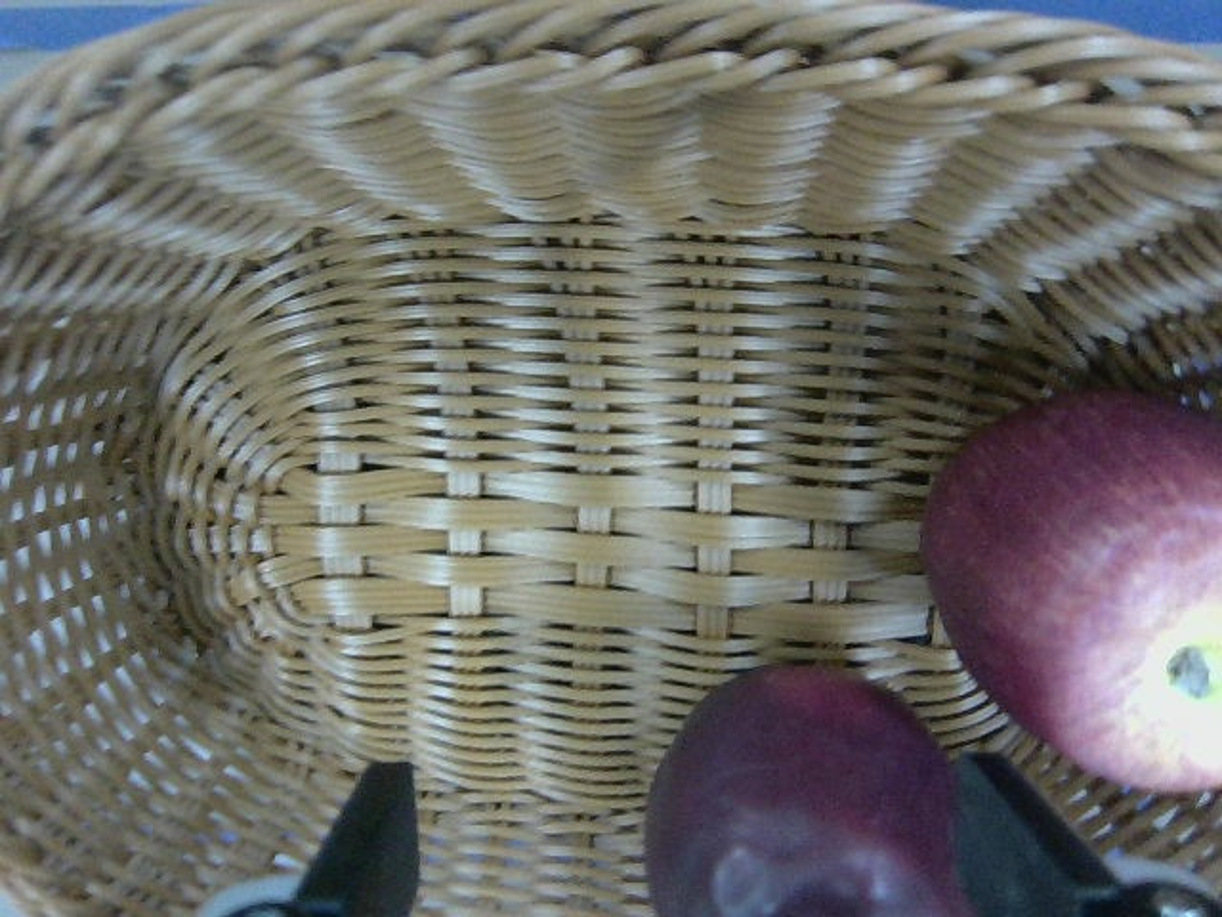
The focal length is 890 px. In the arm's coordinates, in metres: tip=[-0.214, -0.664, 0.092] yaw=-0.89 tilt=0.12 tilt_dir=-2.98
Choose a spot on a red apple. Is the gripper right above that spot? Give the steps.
Red apple: pixel (1089, 595)
Spot straight below the gripper: (677, 608)
Gap right in the image: about 0.074 m
Gap up in the image: about 0.030 m
Image right, in the arm's axes = (cos(yaw), sin(yaw)) = (cos(-0.89), sin(-0.89)) = (0.629, -0.777)
Image up, in the arm's axes = (-sin(yaw), cos(yaw)) = (0.777, 0.629)
Move = gap right * image right + gap up * image up = 0.074 * (0.629, -0.777) + 0.030 * (0.777, 0.629) = (0.070, -0.039) m
Goal = tip + move = (-0.214, -0.664) + (0.070, -0.039) = (-0.144, -0.703) m
Length of the move = sqrt(0.070^2 + (-0.039)^2) = 0.080 m
Lined up (within 0.02 m)? 0.080 >= 0.02, so no
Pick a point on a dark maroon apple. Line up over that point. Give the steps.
Dark maroon apple: pixel (802, 805)
Spot straight below the gripper: (677, 608)
Gap right in the image: about 0.025 m
Gap up in the image: about -0.022 m
Image right, in the arm's axes = (cos(yaw), sin(yaw)) = (cos(-0.89), sin(-0.89)) = (0.629, -0.777)
Image up, in the arm's axes = (-sin(yaw), cos(yaw)) = (0.777, 0.629)
Move = gap right * image right + gap up * image up = 0.025 * (0.629, -0.777) + (-0.022) * (0.777, 0.629) = (-0.001, -0.033) m
Goal = tip + move = (-0.214, -0.664) + (-0.001, -0.033) = (-0.215, -0.697) m
Length of the move = sqrt((-0.001)^2 + (-0.033)^2) = 0.033 m
Lined up to begin with (within 0.02 m)? 0.033 >= 0.02, so no
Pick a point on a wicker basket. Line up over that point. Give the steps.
Wicker basket: pixel (575, 480)
Spot straight below the gripper: (677, 608)
Gap right in the image: about -0.027 m
Gap up in the image: about 0.037 m
Image right, in the arm's axes = (cos(yaw), sin(yaw)) = (cos(-0.89), sin(-0.89)) = (0.629, -0.777)
Image up, in the arm's axes = (-sin(yaw), cos(yaw)) = (0.777, 0.629)
Move = gap right * image right + gap up * image up = -0.027 * (0.629, -0.777) + 0.037 * (0.777, 0.629) = (0.012, 0.044) m
Goal = tip + move = (-0.214, -0.664) + (0.012, 0.044) = (-0.202, -0.620) m
Length of the move = sqrt(0.012^2 + 0.044^2) = 0.046 m
Lined up to begin with (within 0.02 m)? 0.046 >= 0.02, so no
